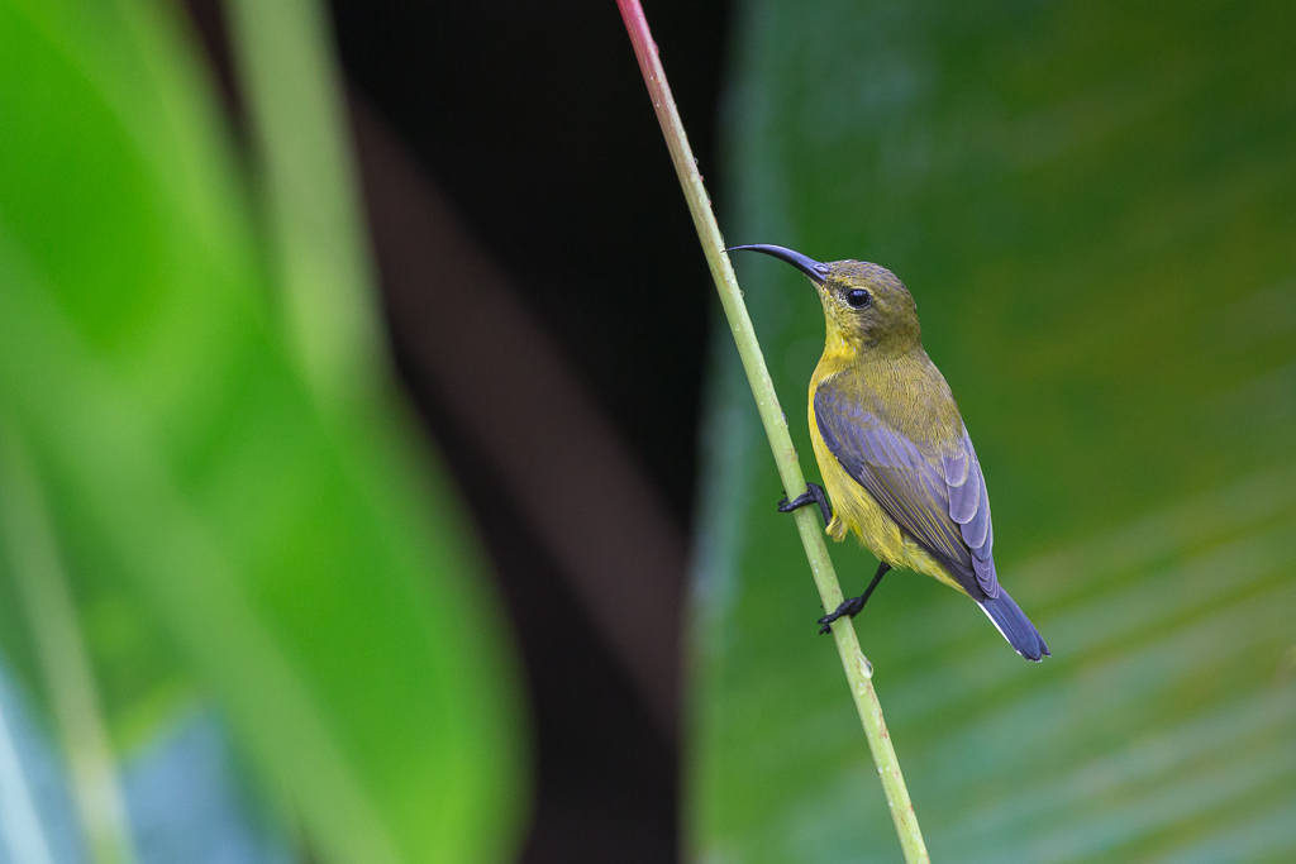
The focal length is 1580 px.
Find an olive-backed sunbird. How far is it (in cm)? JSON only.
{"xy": [896, 445], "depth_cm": 31.6}
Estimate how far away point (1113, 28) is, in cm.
36.9
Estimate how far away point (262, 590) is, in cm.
30.2
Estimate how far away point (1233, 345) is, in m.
0.359
